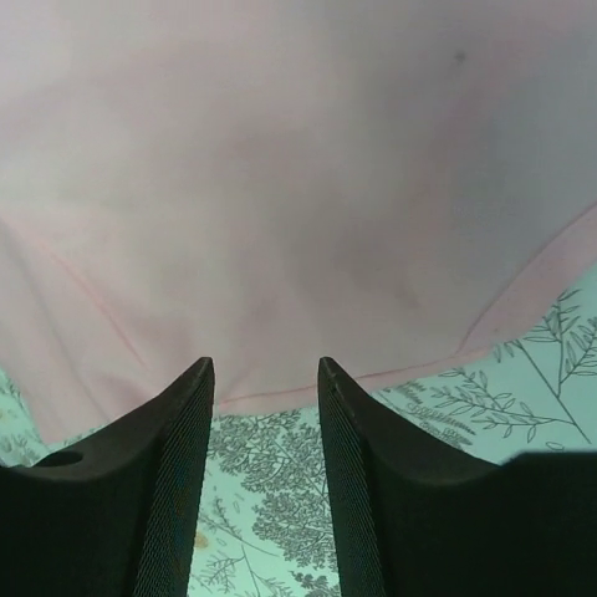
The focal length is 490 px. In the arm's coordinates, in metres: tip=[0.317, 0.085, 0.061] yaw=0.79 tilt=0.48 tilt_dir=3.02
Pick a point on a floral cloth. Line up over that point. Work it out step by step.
Floral cloth: pixel (269, 499)
Where the gripper would land: (304, 296)
Gap right in the image ~ -0.015 m
Gap up in the image ~ -0.126 m
Image right, in the arm's axes = (cos(yaw), sin(yaw)) = (cos(0.79), sin(0.79)) = (0.704, 0.710)
Image up, in the arm's axes = (-sin(yaw), cos(yaw)) = (-0.710, 0.704)
Move = gap right * image right + gap up * image up = -0.015 * (0.704, 0.710) + (-0.126) * (-0.710, 0.704) = (0.079, -0.099) m
Goal = tip + move = (0.317, 0.085) + (0.079, -0.099) = (0.396, -0.014) m
Length of the move = sqrt(0.079**2 + (-0.099)**2) = 0.127 m
Lined up to begin with (within 0.02 m)? 0.127 >= 0.02, so no
